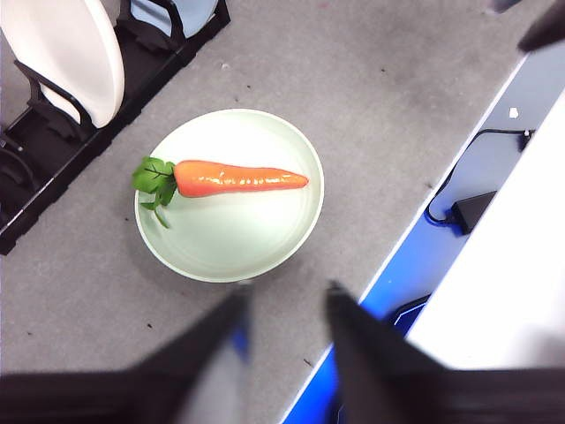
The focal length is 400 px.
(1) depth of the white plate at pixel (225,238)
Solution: 42 centimetres
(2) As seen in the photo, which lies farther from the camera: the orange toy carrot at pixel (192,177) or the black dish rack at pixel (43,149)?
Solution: the black dish rack
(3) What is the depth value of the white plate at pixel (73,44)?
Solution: 45 centimetres
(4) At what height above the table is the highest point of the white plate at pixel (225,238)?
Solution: 3 centimetres
